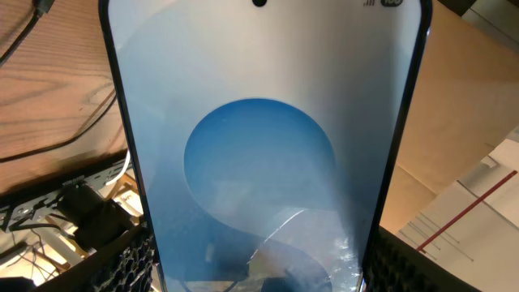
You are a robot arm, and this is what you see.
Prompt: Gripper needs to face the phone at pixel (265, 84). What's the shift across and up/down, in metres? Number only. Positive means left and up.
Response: (-0.002, 0.056)

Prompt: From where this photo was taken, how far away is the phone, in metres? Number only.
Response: 0.072

